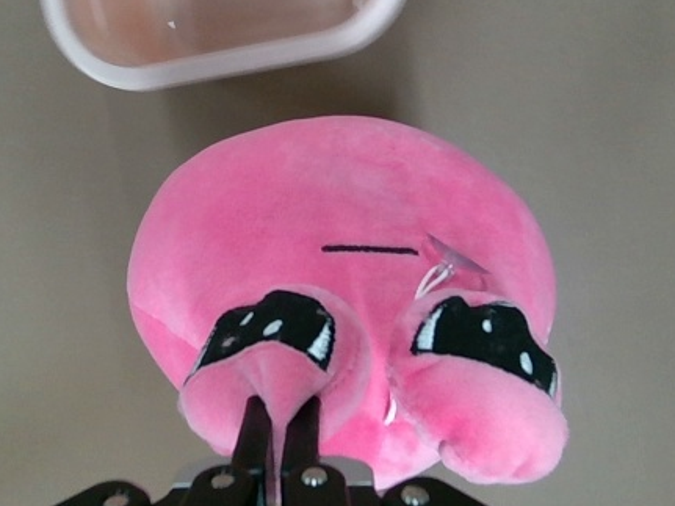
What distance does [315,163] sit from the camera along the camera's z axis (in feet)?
0.818

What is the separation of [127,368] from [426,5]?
1.377ft

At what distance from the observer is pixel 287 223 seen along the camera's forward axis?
0.232 m

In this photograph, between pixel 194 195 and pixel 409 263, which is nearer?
pixel 409 263

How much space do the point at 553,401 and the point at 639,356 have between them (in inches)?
16.22

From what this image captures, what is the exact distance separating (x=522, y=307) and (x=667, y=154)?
0.386 meters

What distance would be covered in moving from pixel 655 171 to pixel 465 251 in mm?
366

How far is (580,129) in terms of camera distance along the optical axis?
19.76 inches

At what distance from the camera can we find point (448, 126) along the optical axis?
508 millimetres

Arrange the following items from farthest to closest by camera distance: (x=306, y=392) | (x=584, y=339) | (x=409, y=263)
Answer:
(x=584, y=339), (x=409, y=263), (x=306, y=392)

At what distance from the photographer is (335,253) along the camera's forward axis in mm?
219

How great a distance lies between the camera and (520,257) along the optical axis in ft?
0.739

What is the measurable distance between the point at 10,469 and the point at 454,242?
561 millimetres

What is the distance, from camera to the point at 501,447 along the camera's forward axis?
0.166 metres

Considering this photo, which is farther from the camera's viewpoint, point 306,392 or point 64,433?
point 64,433

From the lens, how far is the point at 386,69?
502 mm

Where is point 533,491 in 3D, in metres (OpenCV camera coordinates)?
(0.175, 0.212, 0.560)

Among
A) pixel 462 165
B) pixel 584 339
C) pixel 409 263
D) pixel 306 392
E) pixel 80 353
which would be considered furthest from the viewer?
pixel 80 353

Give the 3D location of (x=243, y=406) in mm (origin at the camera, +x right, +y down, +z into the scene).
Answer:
(-24, 39, 159)

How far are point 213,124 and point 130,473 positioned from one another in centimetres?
34.0

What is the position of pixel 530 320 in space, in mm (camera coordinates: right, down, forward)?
(61, 21, 196)

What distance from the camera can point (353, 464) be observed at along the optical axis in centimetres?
13.5

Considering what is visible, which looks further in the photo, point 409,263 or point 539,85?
point 539,85
